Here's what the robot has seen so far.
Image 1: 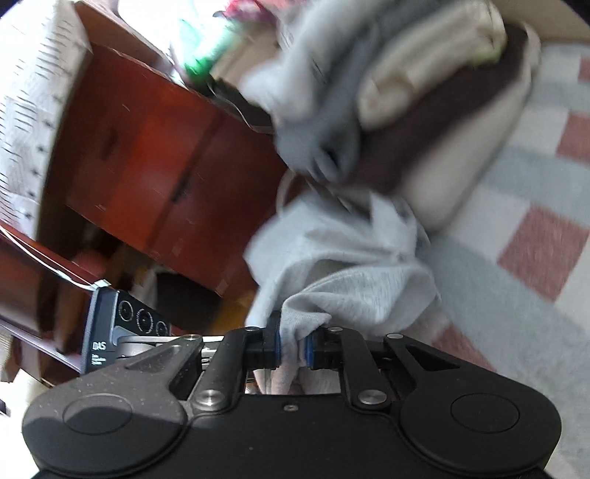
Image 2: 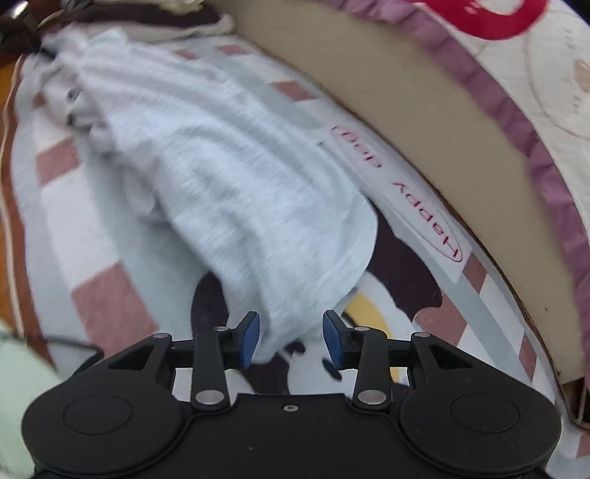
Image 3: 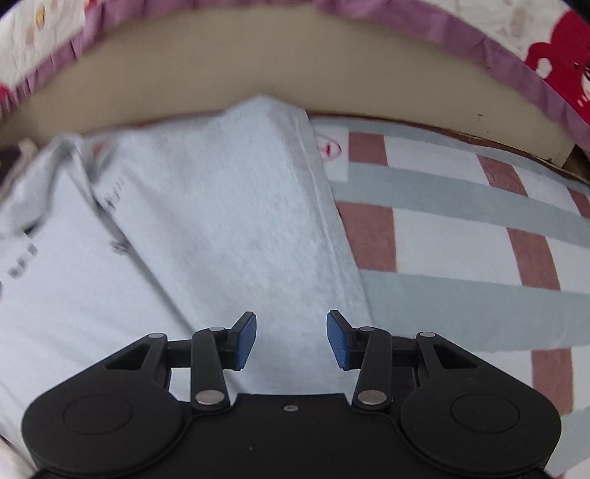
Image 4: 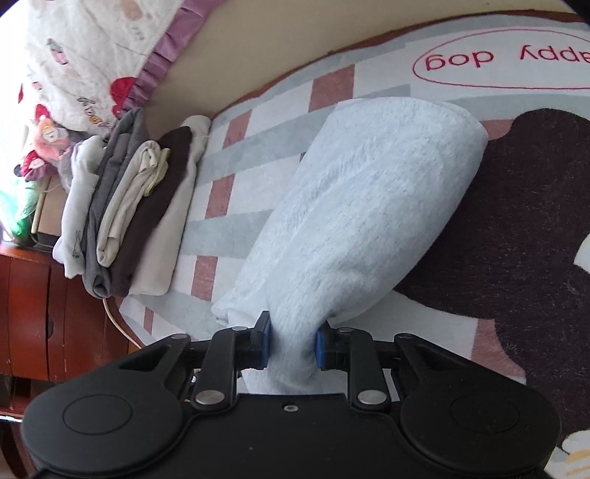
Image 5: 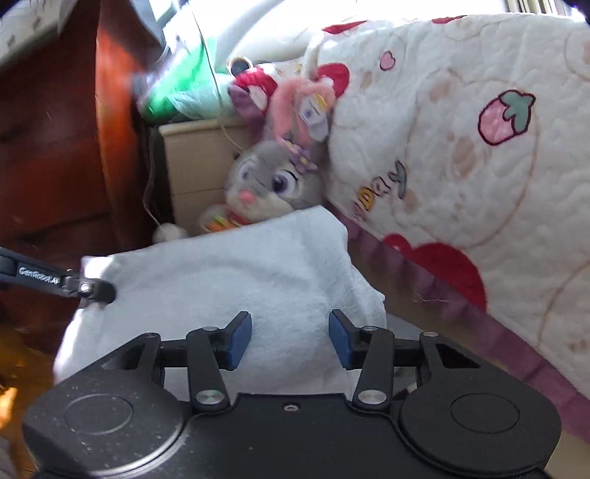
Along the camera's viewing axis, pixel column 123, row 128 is 41.5 cm out.
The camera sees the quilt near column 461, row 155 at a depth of 24.8 cm.
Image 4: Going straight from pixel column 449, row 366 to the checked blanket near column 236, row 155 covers 42.3 cm.
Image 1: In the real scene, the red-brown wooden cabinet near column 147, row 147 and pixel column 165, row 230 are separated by 16.9 cm, point to point.
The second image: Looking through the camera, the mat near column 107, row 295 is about 17.9 cm away.
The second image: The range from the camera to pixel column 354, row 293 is 24.9 cm.
